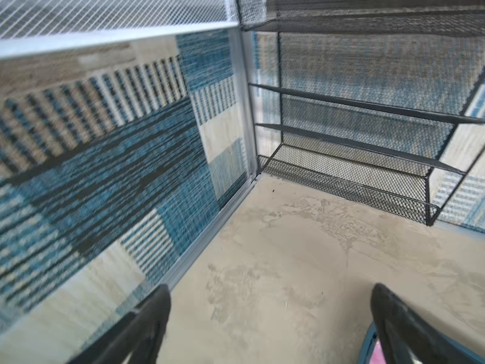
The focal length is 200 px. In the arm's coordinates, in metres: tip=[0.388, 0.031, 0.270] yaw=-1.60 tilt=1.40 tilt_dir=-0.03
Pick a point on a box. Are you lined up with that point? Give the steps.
Box: at (368, 344)
Where the gripper would land if lowered vertically: below the image
Error right in the image ≈ 0.120 m
Error up in the image ≈ 0.042 m
Image right, in the arm's axes = (cos(yaw), sin(yaw)) = (cos(-1.60), sin(-1.60)) = (-0.029, -1.000)
Image up, in the arm's axes = (-sin(yaw), cos(yaw)) = (1.000, -0.029)
Move = error right · image right + error up · image up = 0.120 · (-0.029, -1.000) + 0.042 · (1.000, -0.029) = (0.039, -0.121) m
Target = tip + move = (0.388, 0.031) + (0.039, -0.121) = (0.427, -0.090) m
Length of the move = √(0.039² + (-0.121)²) = 0.127 m
Lined up (within 0.02 m)? 0.127 ≥ 0.02, so no
